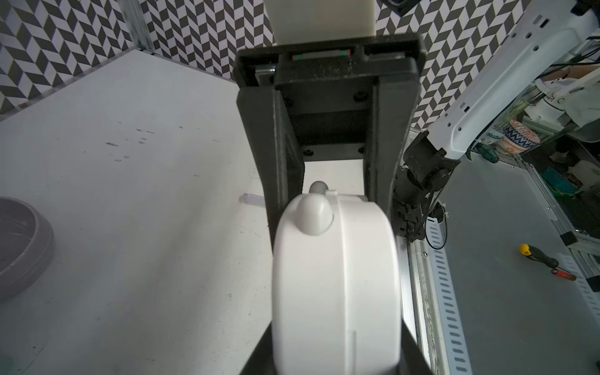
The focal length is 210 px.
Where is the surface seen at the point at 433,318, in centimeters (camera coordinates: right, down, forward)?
(19.4, 18.3, 34.0)

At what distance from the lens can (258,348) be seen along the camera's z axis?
0.204ft

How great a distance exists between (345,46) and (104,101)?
57.4 centimetres

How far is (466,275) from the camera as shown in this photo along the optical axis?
1.318ft

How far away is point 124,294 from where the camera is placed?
267mm

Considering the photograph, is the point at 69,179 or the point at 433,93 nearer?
the point at 69,179

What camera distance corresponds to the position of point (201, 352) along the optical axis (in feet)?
0.83

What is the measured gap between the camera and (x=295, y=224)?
2.67 inches

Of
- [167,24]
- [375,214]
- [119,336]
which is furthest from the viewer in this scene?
[167,24]

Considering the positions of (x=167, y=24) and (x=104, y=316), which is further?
(x=167, y=24)

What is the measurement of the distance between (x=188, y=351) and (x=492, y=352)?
0.45 metres

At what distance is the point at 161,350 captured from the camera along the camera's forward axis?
24.7cm

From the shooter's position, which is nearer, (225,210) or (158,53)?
(225,210)

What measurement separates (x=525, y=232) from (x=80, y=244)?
864 mm

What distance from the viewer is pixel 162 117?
0.44 meters

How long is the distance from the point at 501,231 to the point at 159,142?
0.76 meters

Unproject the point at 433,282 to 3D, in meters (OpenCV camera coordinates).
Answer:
(0.215, 0.142, 0.376)

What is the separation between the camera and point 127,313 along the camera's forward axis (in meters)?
0.26

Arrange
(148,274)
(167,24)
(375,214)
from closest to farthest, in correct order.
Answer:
(375,214) < (148,274) < (167,24)

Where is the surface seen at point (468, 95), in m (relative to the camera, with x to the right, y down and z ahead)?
(0.215, -0.133, 0.290)

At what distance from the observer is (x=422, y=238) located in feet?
1.35

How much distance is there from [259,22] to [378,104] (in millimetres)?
611

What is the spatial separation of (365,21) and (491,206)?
62.7cm
